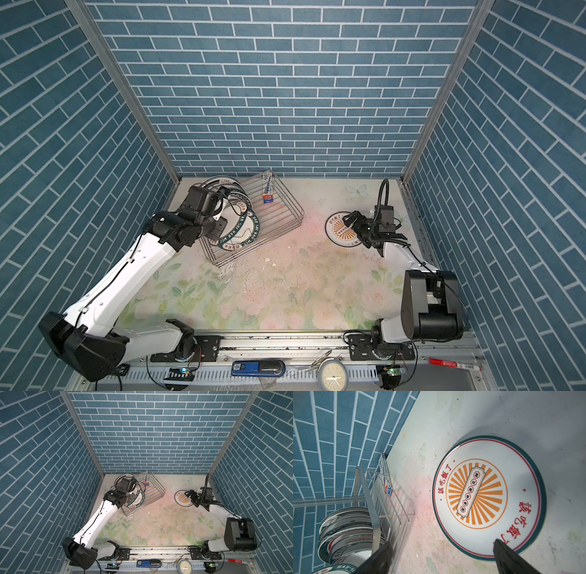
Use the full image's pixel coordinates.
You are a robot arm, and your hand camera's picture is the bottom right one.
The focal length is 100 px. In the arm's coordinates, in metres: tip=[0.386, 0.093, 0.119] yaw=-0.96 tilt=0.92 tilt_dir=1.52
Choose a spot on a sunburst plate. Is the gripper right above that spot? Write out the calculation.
Sunburst plate: at (483, 494)
Where the gripper would land: (485, 523)
Error right in the image ≈ -0.002 m
Error up in the image ≈ 0.043 m
Image right, in the arm's axes = (cos(yaw), sin(yaw)) = (cos(-0.96), sin(-0.96)) = (0.574, -0.819)
Image up, in the arm's axes = (-sin(yaw), cos(yaw)) = (0.819, 0.574)
Move = error right × image right + error up × image up = -0.002 × (0.574, -0.819) + 0.043 × (0.819, 0.574) = (0.034, 0.026) m
Target = tip + move = (0.386, 0.093) + (0.034, 0.026) = (0.420, 0.119) m
Length of the move = √(0.034² + 0.026²) = 0.043 m
Lined up (within 0.02 m)? 0.043 ≥ 0.02, so no
